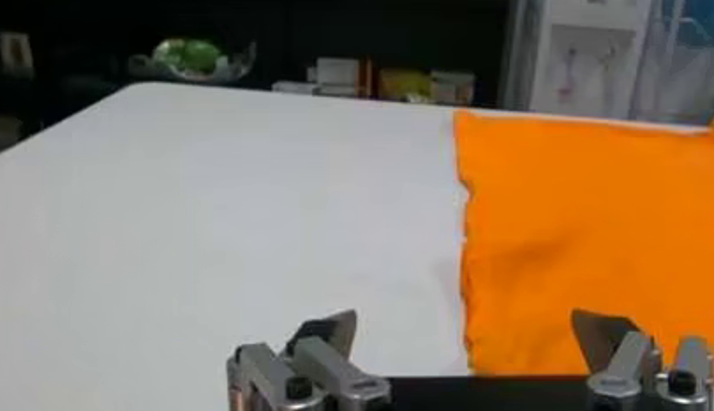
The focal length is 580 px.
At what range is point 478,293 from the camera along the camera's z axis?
34.7 cm

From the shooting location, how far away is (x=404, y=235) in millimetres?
429

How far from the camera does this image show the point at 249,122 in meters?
0.639

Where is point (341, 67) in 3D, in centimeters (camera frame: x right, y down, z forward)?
(-4.6, -44.9, 190.4)

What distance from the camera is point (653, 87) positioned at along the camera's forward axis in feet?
6.186

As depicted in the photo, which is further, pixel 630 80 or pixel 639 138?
pixel 630 80

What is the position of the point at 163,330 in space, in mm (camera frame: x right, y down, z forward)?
(-103, 68, 335)

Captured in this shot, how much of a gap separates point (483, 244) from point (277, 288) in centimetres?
14.1

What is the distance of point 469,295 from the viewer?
0.348 metres

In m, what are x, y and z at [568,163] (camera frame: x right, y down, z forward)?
(0.210, -0.042, 0.550)

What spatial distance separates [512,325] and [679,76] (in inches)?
76.02

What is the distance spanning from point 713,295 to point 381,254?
8.77 inches

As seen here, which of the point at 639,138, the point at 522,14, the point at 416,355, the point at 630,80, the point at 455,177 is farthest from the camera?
the point at 522,14

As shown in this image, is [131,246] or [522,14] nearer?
[131,246]

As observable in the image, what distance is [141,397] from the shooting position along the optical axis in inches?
11.50

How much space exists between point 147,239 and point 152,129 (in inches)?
8.86

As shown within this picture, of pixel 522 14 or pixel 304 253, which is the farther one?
pixel 522 14

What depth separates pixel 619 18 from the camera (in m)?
1.474

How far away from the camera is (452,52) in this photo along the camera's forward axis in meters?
1.926

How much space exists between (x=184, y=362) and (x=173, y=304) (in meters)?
0.052

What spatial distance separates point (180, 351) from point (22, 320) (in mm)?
94

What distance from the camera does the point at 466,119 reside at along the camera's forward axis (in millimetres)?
656

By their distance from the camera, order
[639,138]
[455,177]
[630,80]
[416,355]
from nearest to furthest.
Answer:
1. [416,355]
2. [455,177]
3. [639,138]
4. [630,80]
